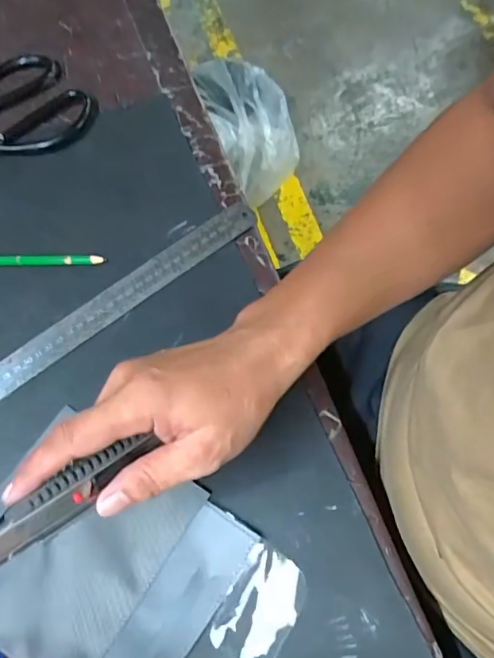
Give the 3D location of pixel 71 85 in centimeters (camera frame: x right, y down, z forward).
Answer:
(-18.3, -24.8, 53.8)

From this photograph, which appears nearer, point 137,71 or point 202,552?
point 202,552

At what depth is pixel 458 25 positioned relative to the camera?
1.863 m

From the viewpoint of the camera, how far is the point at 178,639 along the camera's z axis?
0.305 m

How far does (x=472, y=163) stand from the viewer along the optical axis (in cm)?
35.0

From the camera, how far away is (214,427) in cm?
26.7

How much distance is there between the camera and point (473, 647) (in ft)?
1.173

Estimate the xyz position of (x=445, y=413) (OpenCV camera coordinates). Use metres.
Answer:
(0.122, 0.053, 0.314)

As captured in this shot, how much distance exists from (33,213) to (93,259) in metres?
0.080

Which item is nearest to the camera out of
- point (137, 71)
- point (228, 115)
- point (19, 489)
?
point (19, 489)

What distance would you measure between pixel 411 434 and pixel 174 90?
0.409 m

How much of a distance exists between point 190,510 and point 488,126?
32.3cm

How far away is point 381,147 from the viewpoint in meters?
1.588

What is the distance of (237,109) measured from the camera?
4.462 feet

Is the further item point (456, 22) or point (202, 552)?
point (456, 22)

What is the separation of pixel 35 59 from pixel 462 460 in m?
0.554

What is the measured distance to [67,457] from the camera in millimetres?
245

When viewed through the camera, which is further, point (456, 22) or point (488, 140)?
point (456, 22)

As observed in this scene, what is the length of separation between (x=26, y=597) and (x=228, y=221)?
33.5cm

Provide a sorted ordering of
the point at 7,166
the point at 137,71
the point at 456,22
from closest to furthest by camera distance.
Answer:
the point at 7,166, the point at 137,71, the point at 456,22

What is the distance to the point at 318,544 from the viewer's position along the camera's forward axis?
336mm

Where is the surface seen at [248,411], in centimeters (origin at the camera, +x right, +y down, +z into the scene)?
(0.0, 4.7, 27.6)

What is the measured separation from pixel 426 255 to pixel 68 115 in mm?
382
